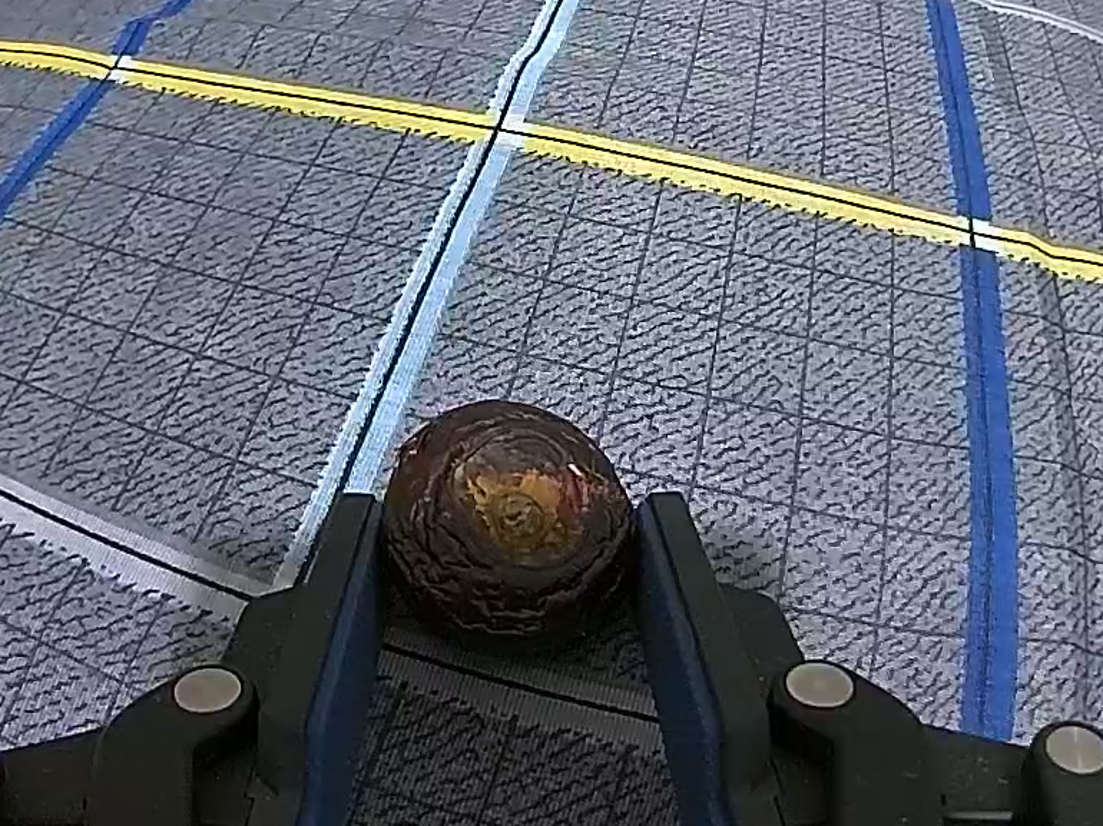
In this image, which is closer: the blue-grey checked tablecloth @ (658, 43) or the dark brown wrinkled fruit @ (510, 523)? Comparing the blue-grey checked tablecloth @ (658, 43) and the dark brown wrinkled fruit @ (510, 523), the smaller distance from the camera belongs to the dark brown wrinkled fruit.
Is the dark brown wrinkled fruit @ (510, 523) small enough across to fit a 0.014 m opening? no
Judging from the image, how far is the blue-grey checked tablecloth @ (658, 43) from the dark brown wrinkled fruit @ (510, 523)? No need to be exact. Taking depth into account, the blue-grey checked tablecloth @ (658, 43) and the dark brown wrinkled fruit @ (510, 523) are 6 in apart.
